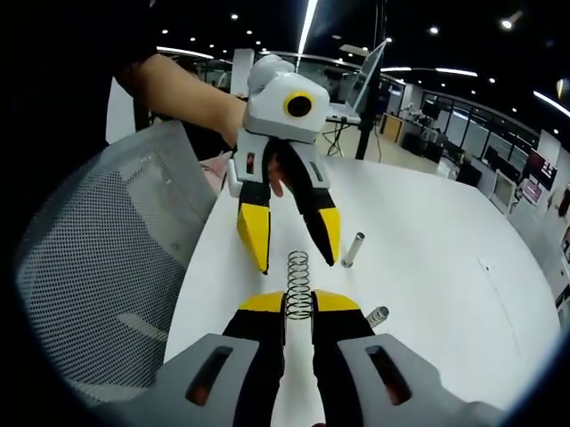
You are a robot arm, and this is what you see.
> Quick one: depth of the spot at column 229, row 249 (meters)? Answer in a sentence.
The distance between the lens and the spot at column 229, row 249 is 0.253 meters.
> What depth would a depth sensor at the camera report for the spot at column 139, row 190 (meters)? Answer in a sentence.
The camera sees the spot at column 139, row 190 at a depth of 0.183 meters.
> Given the spot at column 354, row 189 and the spot at column 164, row 212, return the one farther from the camera. Answer in a sentence.
Out of the spot at column 354, row 189 and the spot at column 164, row 212, the one further from the camera is the spot at column 354, row 189.
> Which lies at the greater depth: the spot at column 222, row 228 or the spot at column 391, row 126? Answer in a sentence.
Depth comparison of the spot at column 222, row 228 and the spot at column 391, row 126: the farther is the spot at column 391, row 126.
> Any idea how far the spot at column 229, row 249 is from the spot at column 354, row 189 (meters)? Answer in a sentence.
A string stretched from the spot at column 229, row 249 to the spot at column 354, row 189 would measure 0.318 meters.
